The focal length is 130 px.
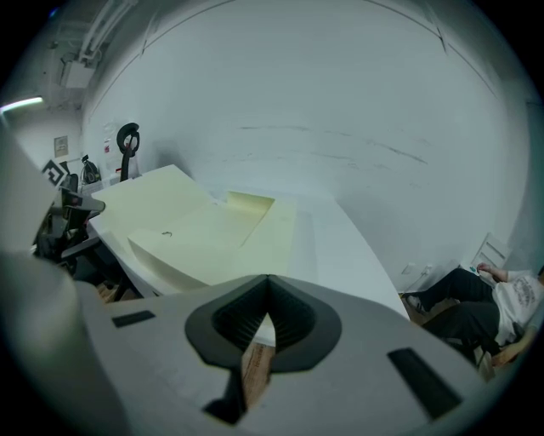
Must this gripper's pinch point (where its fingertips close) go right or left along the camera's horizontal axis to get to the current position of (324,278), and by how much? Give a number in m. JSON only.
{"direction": "right", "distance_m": 0.097}

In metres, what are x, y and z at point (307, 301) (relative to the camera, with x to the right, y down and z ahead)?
(0.020, 0.049, 0.065)

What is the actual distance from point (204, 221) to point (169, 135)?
0.844 meters

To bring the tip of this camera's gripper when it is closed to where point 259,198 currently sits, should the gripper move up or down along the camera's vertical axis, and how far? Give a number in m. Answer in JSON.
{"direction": "up", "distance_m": 0.104}

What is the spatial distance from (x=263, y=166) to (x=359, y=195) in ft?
1.658

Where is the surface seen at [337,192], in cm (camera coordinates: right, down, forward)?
(31.9, -11.1, 59.2)

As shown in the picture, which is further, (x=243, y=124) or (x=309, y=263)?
(x=243, y=124)

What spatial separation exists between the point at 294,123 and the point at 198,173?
2.011ft

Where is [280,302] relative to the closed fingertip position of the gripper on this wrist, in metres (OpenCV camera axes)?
(0.013, 0.012, -0.021)

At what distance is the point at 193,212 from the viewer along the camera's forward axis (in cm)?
36.6

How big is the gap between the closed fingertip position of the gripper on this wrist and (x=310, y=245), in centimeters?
20.0

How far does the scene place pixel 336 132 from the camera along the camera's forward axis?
48.7 centimetres

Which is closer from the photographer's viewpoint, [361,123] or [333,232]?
[333,232]

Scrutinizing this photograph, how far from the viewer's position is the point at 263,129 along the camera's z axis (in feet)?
1.805

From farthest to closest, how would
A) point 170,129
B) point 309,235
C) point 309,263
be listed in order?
point 170,129 → point 309,235 → point 309,263

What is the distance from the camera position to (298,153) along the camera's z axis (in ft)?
1.843

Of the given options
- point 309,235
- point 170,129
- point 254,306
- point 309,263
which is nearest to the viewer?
point 254,306

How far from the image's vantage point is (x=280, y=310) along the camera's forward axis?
0.085m

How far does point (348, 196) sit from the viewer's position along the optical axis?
0.585 m

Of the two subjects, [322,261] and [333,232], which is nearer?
[322,261]

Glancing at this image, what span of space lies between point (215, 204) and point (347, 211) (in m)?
0.617

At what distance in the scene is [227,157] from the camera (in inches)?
25.15

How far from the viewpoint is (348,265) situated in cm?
22.6

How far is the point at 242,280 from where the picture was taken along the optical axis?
0.099 m

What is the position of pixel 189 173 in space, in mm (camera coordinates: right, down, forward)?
(-539, -272, 726)

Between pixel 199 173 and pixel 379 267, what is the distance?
914 millimetres

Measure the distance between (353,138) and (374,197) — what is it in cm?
30.9
